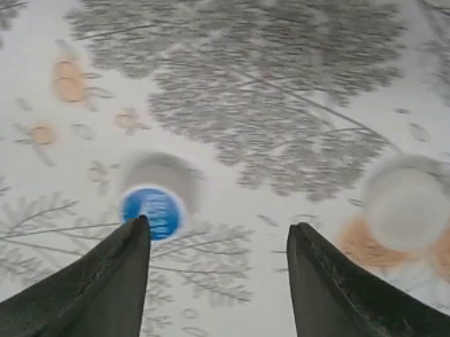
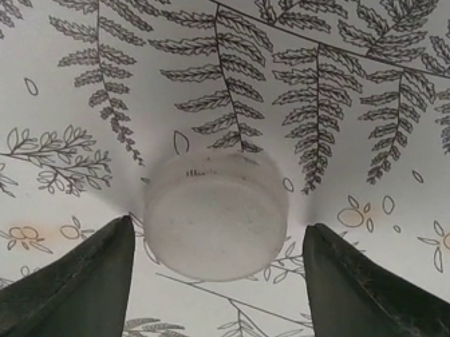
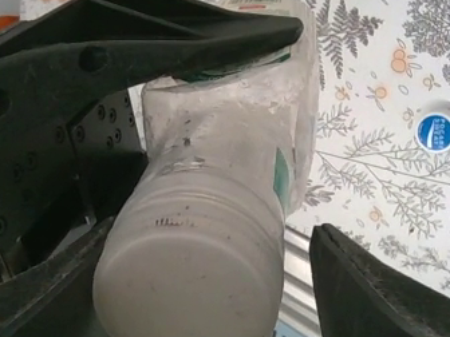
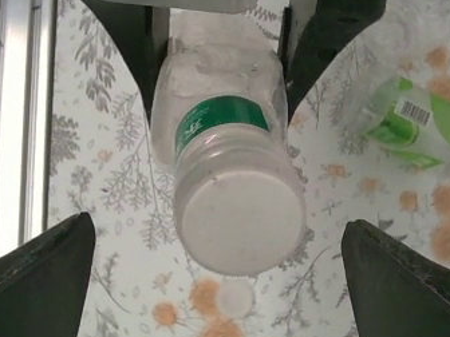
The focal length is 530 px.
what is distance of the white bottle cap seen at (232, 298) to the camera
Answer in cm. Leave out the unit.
46.0
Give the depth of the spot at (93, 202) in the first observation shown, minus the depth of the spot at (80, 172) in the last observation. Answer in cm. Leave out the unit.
-22.6
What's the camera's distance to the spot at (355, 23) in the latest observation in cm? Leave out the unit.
17.5
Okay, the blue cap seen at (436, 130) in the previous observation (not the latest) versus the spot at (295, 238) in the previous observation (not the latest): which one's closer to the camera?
blue cap seen at (436, 130) in the previous observation (not the latest)
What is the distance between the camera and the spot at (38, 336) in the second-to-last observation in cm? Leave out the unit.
8.1
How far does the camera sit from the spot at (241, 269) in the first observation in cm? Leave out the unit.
23.5
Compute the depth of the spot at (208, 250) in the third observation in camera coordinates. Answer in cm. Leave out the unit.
9.9
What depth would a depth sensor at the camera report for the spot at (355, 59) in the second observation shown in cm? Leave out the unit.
12.3
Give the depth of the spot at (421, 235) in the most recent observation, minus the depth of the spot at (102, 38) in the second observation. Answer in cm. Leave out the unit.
38.0
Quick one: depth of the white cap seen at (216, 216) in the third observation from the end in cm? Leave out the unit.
14.1
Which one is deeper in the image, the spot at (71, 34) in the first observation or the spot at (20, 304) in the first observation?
spot at (71, 34) in the first observation
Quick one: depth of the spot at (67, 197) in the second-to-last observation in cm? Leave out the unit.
19.9
